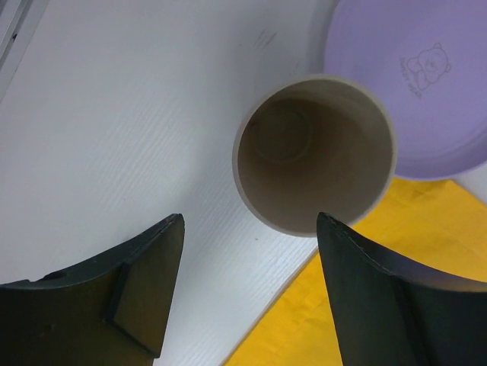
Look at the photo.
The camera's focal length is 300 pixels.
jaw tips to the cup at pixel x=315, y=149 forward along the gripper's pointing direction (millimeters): 111
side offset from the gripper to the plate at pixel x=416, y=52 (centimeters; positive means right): 15
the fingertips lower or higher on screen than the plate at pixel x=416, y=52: lower
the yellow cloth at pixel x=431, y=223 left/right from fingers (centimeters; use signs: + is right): 19
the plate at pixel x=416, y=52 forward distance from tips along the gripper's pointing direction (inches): 7
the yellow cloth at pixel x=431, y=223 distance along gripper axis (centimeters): 9
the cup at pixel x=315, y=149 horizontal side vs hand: right
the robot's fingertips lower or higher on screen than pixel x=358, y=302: higher
